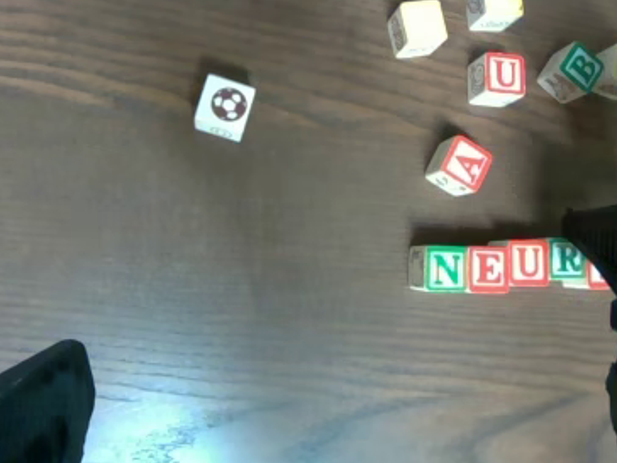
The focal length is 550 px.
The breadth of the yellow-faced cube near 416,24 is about 3.9 cm.
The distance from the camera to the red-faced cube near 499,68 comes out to 39.0 cm.
